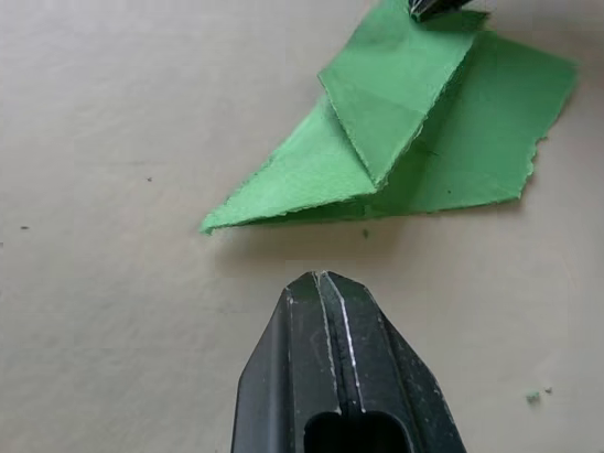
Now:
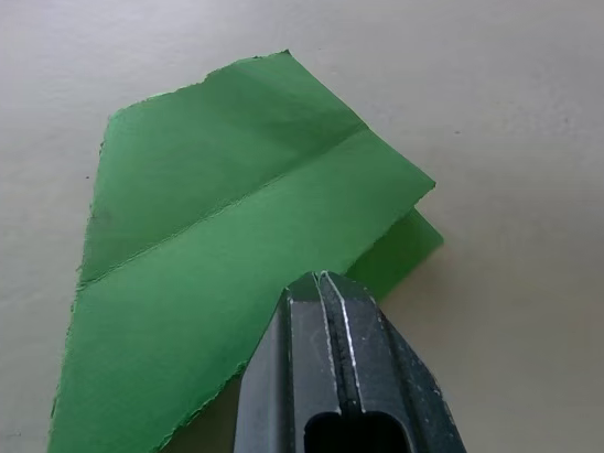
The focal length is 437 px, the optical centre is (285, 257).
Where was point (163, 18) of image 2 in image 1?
out of view
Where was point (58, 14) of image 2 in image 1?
out of view
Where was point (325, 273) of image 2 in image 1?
on the gripper
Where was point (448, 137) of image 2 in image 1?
out of view
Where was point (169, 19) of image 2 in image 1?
out of view
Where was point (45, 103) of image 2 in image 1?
out of view
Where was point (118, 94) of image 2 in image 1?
out of view
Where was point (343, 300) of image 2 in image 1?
on the gripper
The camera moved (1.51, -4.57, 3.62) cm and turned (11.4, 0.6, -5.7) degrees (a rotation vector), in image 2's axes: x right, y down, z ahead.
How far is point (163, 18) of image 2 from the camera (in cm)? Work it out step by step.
In image 1: out of view, so can't triangulate
Estimated depth ≈ 20.3 cm
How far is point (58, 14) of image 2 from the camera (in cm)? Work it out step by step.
In image 1: out of view, so can't triangulate
Estimated depth ≈ 19.1 cm
